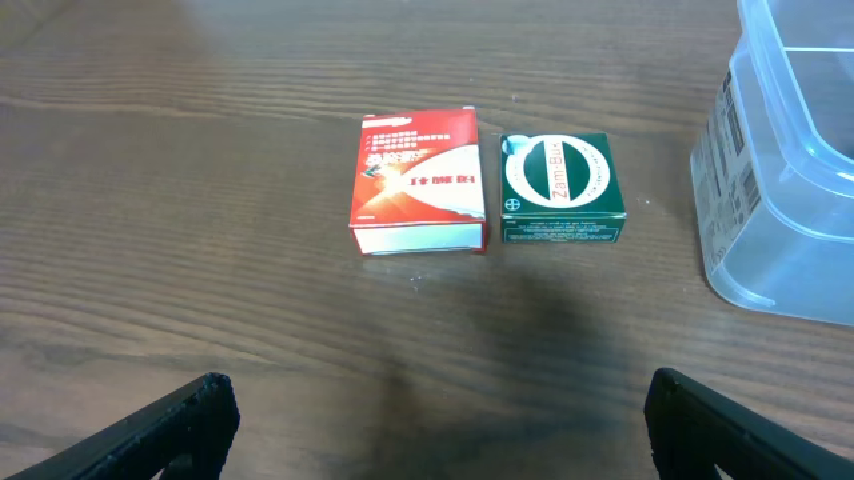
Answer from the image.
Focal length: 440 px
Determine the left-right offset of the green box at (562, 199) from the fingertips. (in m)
Looks like 0.070 m to the right.
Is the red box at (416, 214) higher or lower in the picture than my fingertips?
In the picture, the red box at (416, 214) appears higher than the fingertips.
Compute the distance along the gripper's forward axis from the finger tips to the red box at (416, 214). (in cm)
Approx. 13.9 cm.
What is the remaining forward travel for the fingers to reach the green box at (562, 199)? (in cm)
14.2 cm along the approach axis.
